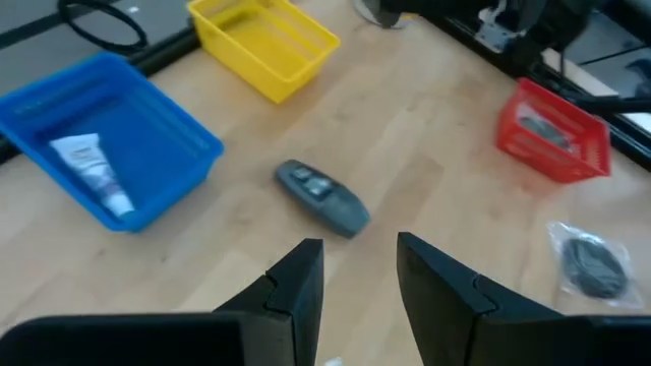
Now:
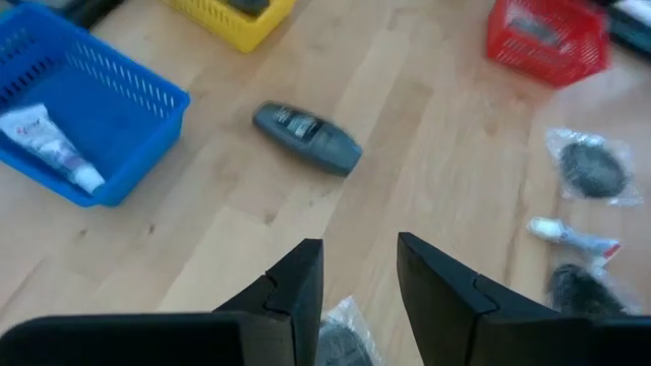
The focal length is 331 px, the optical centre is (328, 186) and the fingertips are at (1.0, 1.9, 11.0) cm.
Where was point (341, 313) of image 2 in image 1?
out of view
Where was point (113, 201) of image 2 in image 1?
[135, 228]
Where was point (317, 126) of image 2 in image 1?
[332, 188]
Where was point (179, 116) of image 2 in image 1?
[210, 160]
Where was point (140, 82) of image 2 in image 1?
[183, 128]
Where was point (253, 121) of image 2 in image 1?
[274, 175]
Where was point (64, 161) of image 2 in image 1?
[103, 185]
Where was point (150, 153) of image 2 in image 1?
[178, 190]
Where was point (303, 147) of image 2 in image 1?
[316, 205]
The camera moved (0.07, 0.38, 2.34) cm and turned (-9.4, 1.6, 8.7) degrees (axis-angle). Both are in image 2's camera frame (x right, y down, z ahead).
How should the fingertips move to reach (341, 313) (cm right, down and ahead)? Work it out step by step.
In image 1: out of view, so can't triangulate
Depth by eye ≈ 29.0 cm
Right of the camera = (x − centre x) × depth / focal length = (341 − 328) × 29.0 / 331 = 1.1 cm
Down from the camera = (y − centre y) × depth / focal length = (313 − 186) × 29.0 / 331 = 11.1 cm
Offset = (right, down, depth) − fingertips = (1.1, 11.1, 29.0) − (1.0, 1.9, 11.0) = (0.1, 9.2, 18.0) cm
If I closed now, would that point be between the fingertips? no
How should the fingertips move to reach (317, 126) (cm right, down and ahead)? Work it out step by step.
In image 1: (332, 188)
Lens distortion: small
Without the rotation = (332, 188) rotated by (9.4, -1.6, -8.7) degrees = (319, 134)
Parallax in y = 134 − 126 = 8 px, too small to triangulate
Depth by eye ≈ 30.7 cm
Right of the camera = (x − centre x) × depth / focal length = (317 − 328) × 30.7 / 331 = -1.0 cm
Down from the camera = (y − centre y) × depth / focal length = (126 − 186) × 30.7 / 331 = -5.6 cm
Offset = (right, down, depth) − fingertips = (-1.0, -5.6, 30.7) − (1.0, 1.9, 11.0) = (-2.0, -7.5, 19.7) cm
If I closed now, would that point be between the fingertips? no
